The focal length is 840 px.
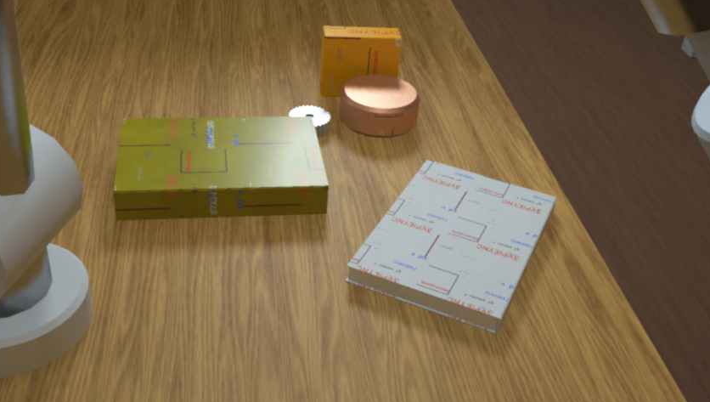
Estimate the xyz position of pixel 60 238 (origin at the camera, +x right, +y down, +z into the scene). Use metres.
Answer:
(-0.247, 0.031, 0.701)

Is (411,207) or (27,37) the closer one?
(411,207)

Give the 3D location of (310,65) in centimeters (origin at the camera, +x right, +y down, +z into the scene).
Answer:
(-5.4, -16.4, 101.0)

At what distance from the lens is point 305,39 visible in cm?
107.1

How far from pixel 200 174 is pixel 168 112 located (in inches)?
6.90

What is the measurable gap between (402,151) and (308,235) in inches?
6.97

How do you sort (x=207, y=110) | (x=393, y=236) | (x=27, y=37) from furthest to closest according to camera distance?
(x=27, y=37) > (x=207, y=110) > (x=393, y=236)

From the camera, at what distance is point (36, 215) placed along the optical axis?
542 millimetres

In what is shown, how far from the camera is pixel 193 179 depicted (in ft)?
2.406

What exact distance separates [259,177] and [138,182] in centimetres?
10.4

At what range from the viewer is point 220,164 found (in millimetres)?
757

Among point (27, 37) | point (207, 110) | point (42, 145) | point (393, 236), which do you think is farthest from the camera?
point (27, 37)

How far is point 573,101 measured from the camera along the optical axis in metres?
2.530

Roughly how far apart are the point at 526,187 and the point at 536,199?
48mm

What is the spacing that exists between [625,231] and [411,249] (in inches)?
55.88

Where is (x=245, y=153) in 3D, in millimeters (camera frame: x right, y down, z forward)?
(-102, -44, 775)

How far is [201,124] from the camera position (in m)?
0.813

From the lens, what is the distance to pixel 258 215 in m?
0.747

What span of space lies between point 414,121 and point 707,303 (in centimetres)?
116.9

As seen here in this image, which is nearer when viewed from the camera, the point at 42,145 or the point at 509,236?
the point at 42,145

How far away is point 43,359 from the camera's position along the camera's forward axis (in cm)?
57.6

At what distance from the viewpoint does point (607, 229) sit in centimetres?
198.5

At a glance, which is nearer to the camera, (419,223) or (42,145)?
(42,145)
